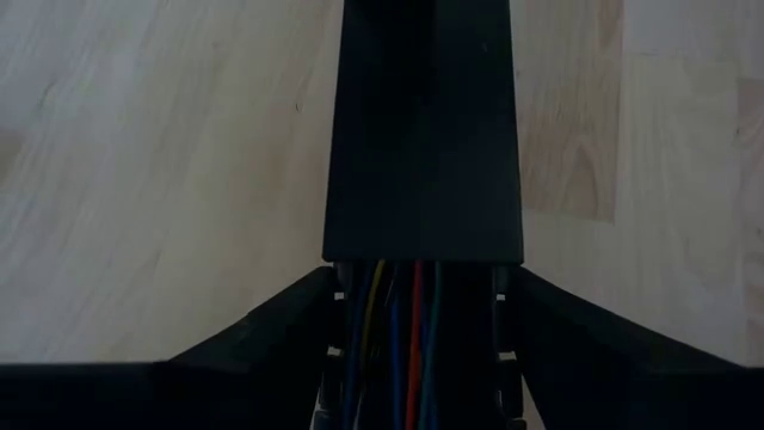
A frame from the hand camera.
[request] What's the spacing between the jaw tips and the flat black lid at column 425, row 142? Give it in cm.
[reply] About 4.0 cm.
